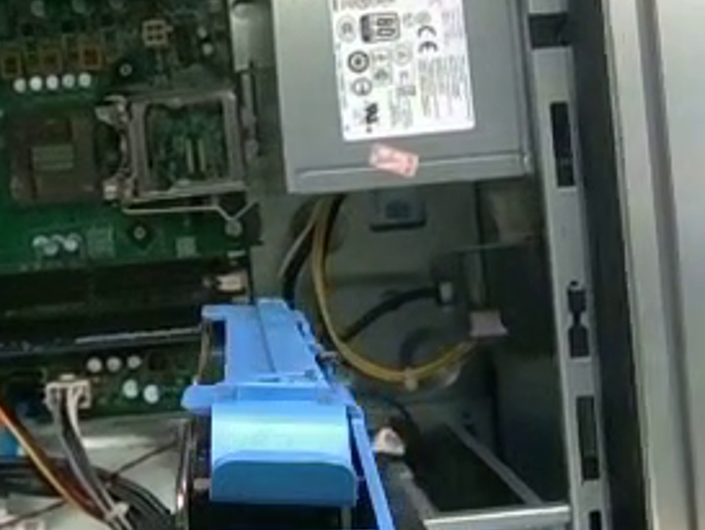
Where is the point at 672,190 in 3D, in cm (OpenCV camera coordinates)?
(15.2, -3.7, 51.6)

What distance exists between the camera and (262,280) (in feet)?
1.557

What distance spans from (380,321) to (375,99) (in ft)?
0.576

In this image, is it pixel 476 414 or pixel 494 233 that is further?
pixel 476 414

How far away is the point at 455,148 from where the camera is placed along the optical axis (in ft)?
1.098

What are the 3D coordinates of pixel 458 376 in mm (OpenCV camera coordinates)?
(47, 49, 484)

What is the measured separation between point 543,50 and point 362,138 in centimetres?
6.2

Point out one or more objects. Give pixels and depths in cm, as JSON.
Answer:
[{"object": "motherboard", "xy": [34, 133], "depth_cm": 44.9}]

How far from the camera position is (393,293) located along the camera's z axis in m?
0.487

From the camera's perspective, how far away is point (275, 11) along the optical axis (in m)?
0.323

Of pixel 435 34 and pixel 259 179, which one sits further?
pixel 259 179

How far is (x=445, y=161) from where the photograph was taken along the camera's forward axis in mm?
335

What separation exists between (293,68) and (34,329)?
19.7 centimetres

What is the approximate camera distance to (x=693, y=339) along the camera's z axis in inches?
20.58

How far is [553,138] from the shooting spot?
0.330 meters

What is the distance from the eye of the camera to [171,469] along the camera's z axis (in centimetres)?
46.1

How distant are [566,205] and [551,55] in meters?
0.047

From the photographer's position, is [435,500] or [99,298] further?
[99,298]
